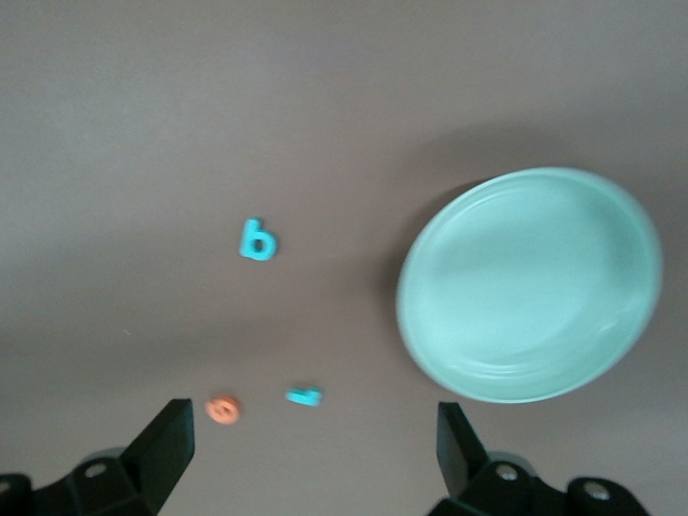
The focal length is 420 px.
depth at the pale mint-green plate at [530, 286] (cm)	34.4
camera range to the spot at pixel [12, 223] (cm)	33.3
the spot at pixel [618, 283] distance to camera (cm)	33.6
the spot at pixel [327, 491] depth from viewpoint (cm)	42.2
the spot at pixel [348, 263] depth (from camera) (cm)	34.1
